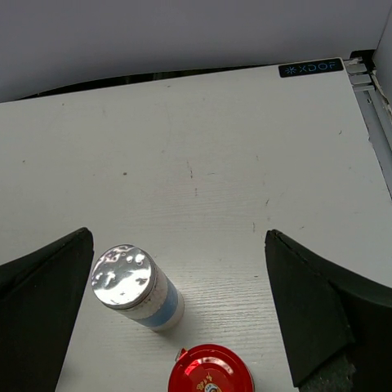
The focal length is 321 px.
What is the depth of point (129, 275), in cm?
28.3
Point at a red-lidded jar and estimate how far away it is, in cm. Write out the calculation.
Position in the image: (210, 372)
Edges: (173, 367), (247, 367)
Apparent span = 247 - 173 = 74 px
Real span ≈ 5.7 cm
Depth = focal length * real span / apparent span = 321 * 5.7 / 74 = 24.7 cm
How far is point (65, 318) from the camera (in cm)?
11.8
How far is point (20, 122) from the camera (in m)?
0.64
